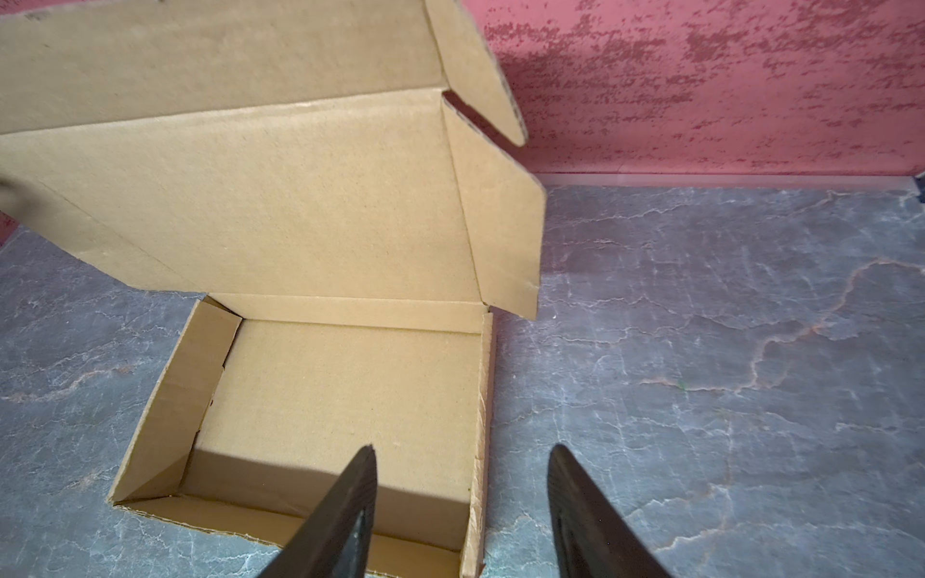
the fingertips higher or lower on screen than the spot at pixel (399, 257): Lower.
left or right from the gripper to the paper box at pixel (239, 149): Left.
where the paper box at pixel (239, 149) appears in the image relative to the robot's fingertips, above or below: Above.
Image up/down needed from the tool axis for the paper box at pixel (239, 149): Up.
